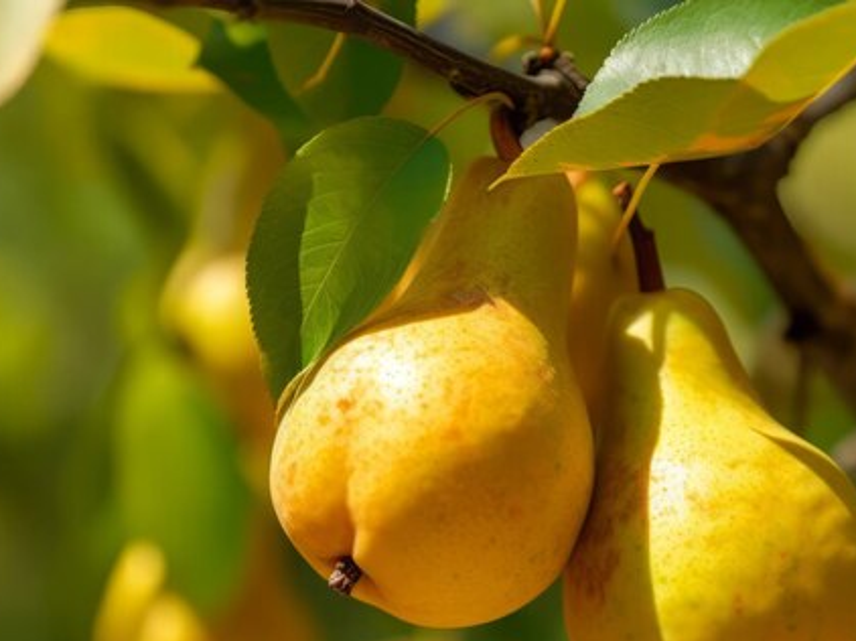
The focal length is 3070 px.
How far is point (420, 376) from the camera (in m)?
0.598
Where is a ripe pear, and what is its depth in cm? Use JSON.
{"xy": [719, 550], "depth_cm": 59.7}
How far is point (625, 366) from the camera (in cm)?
65.9
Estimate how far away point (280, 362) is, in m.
0.617
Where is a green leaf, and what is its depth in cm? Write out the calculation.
Location: (339, 236)
Endpoints: (270, 388), (406, 124)
Size in pixels = √((406 - 270)² + (388 - 124)²) = 297 px
Actual size ≈ 6.0 cm
Depth = focal length × actual size / size in pixels = 3070 × 6.0 / 297 = 62.0 cm
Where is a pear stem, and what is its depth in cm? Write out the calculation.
Location: (642, 244)
Endpoints: (621, 183), (656, 293)
Size in pixels = √((656 - 621)² + (293 - 183)²) = 115 px
Actual size ≈ 2.6 cm
Depth = focal length × actual size / size in pixels = 3070 × 2.6 / 115 = 69.4 cm
